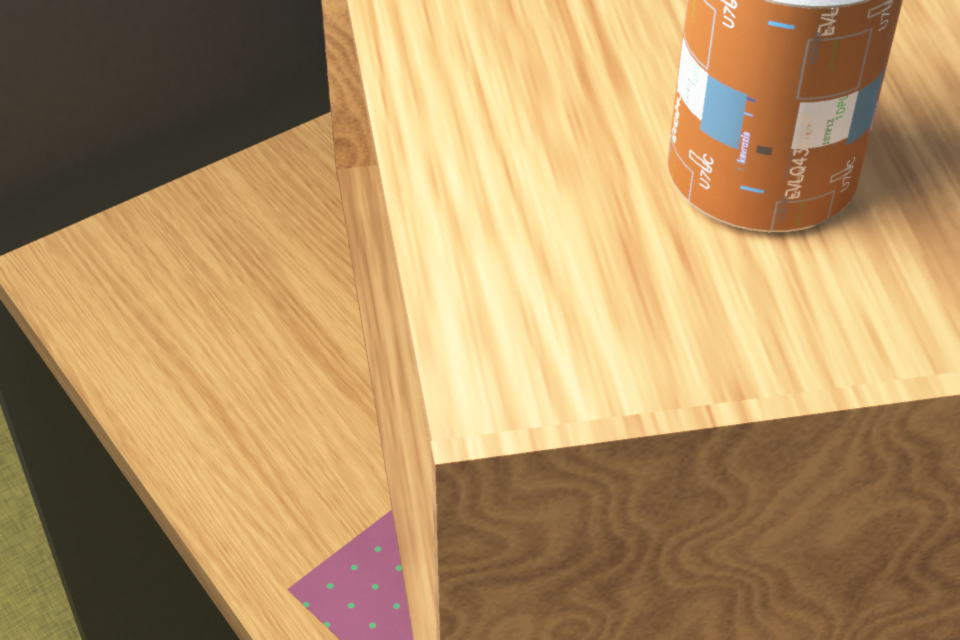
1. Compute the depth difference, point (x=40, y=236) minus point (x=396, y=461). Report lengths in meters.
0.182 m
2. Compute the depth difference, point (x=870, y=635) minus point (x=746, y=89). Report lengths in meters.
0.107 m
3. what depth is point (x=862, y=537) at
Report lengths in meters.
0.587 m
4. Find the distance between point (x=497, y=263) and the camera. Report lengths in meters.
0.574 m
5. Work out how far point (x=669, y=275) is from point (x=870, y=635). Report lengths in meters.
0.189 m
